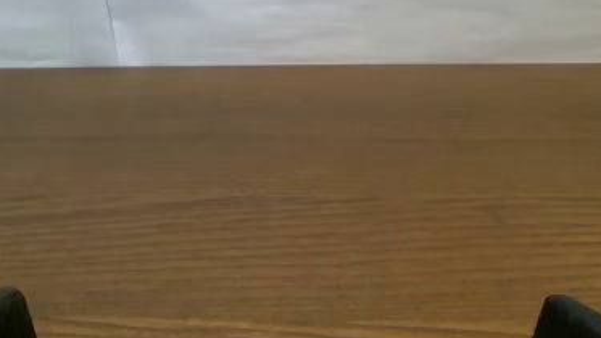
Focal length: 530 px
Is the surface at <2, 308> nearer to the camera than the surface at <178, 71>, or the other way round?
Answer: The surface at <2, 308>.
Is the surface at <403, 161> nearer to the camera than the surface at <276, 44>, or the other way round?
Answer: The surface at <403, 161>.
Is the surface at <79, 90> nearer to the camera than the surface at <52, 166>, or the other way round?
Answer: The surface at <52, 166>.
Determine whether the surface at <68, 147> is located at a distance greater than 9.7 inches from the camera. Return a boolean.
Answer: True
